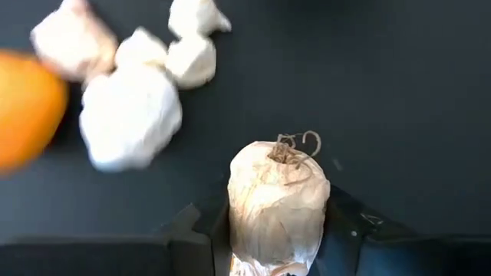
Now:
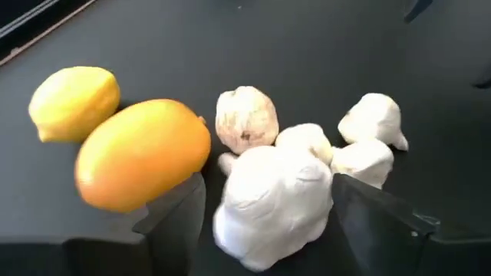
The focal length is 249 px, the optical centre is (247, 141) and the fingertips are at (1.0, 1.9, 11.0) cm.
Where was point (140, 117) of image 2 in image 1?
out of view
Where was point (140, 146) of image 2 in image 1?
out of view
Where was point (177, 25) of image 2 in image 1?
out of view
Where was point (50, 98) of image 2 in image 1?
out of view
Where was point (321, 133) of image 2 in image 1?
[150, 42]
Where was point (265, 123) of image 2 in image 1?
[96, 46]
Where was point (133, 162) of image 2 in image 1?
out of view
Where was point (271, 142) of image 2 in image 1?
[110, 64]
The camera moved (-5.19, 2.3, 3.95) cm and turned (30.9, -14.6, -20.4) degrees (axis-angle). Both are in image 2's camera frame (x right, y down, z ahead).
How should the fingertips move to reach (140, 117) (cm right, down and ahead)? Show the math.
In image 1: out of view, so can't triangulate
Depth ~ 14.1 cm
Right of the camera = (x - centre x) * depth / focal length = (140 - 247) * 14.1 / 249 = -6.1 cm
Down from the camera = (y - centre y) * depth / focal length = (117 - 141) * 14.1 / 249 = -1.4 cm
Offset = (right, down, depth) - fingertips = (-6.1, -1.4, 14.1) - (1.0, 1.9, 11.0) = (-7.1, -3.3, 3.1) cm
Between the fingers? no
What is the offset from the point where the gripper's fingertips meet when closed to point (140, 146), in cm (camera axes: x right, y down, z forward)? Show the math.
In image 1: out of view, so can't triangulate
Depth ~ 13.5 cm
Right of the camera = (x - centre x) * depth / focal length = (140 - 247) * 13.5 / 249 = -5.8 cm
Down from the camera = (y - centre y) * depth / focal length = (146 - 141) * 13.5 / 249 = 0.3 cm
Offset = (right, down, depth) - fingertips = (-5.8, 0.3, 13.5) - (1.0, 1.9, 11.0) = (-6.8, -1.6, 2.5) cm
Between the fingers? no
